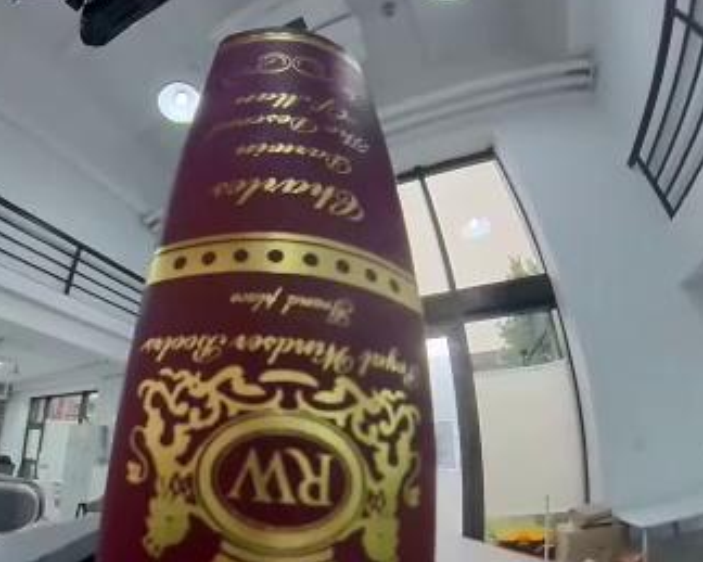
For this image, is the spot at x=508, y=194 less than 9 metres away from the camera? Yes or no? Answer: Yes
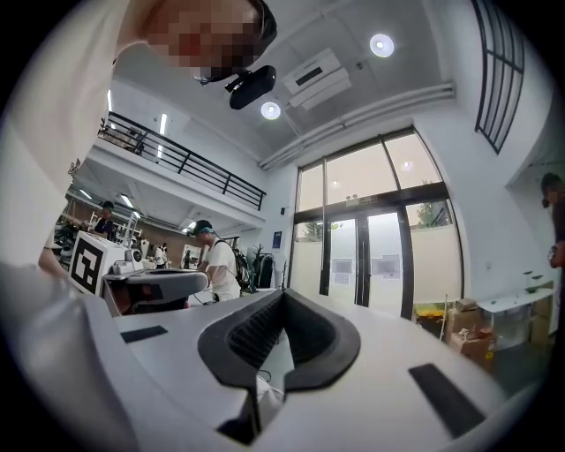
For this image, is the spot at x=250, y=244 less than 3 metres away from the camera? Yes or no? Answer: No
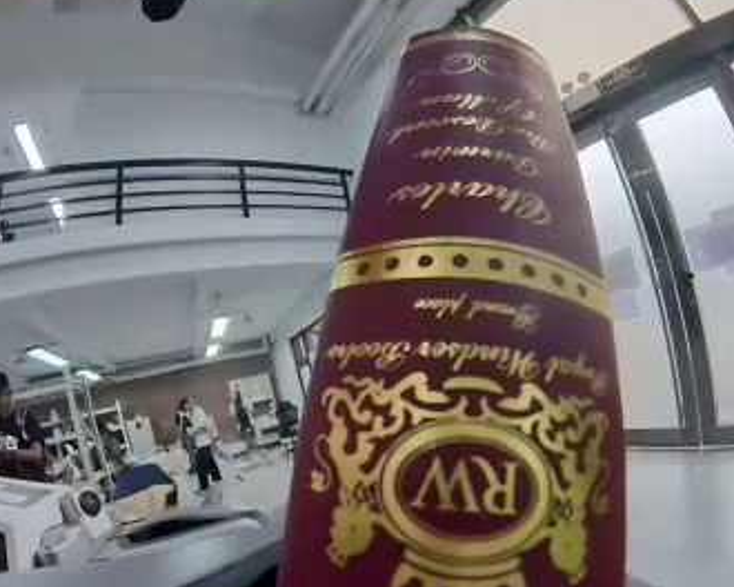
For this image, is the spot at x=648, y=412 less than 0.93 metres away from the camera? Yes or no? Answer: No
